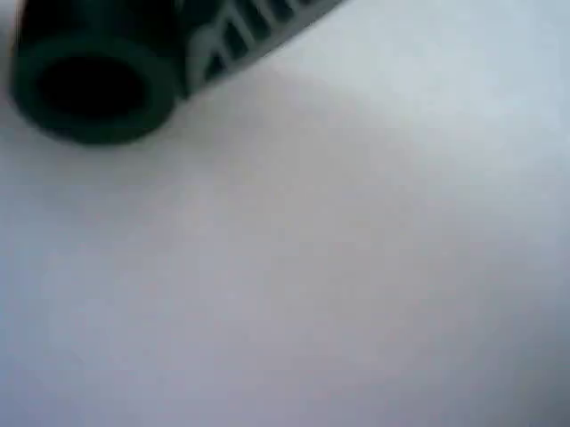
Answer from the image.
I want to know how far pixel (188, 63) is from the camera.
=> about 80 millimetres
